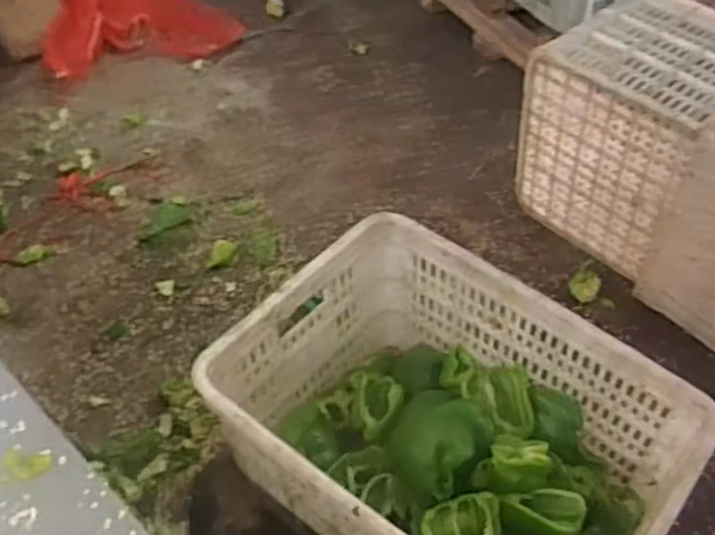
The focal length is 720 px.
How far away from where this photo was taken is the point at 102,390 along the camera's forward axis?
112.6cm

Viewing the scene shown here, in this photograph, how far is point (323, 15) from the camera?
5.997 feet

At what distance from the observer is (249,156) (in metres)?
1.478

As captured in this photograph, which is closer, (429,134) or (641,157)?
(641,157)

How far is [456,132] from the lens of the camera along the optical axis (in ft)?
5.028

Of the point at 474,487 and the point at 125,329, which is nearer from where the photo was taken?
the point at 474,487

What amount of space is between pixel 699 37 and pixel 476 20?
642mm

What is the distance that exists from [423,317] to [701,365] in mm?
500

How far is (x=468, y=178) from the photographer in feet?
4.655

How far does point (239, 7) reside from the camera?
5.873ft

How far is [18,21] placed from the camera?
1.640 metres

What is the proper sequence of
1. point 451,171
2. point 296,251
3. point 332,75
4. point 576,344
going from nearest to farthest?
point 576,344
point 296,251
point 451,171
point 332,75

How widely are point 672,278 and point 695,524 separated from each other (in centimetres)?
40.2

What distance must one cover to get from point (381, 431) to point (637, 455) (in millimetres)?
346

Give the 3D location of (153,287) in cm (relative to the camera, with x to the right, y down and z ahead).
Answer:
(-33.1, 3.8, 125.9)

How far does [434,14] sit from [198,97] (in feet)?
2.163

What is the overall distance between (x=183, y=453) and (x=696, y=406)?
70.0 centimetres

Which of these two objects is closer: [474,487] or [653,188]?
[474,487]

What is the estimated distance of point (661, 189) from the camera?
43.37 inches

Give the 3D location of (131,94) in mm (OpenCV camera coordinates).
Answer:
(-451, -346, 1611)

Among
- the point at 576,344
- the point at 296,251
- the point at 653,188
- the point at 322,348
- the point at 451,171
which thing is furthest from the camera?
the point at 451,171

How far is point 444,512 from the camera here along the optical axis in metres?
0.834

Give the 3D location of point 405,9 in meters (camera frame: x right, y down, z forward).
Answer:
(0.130, -0.641, 1.895)
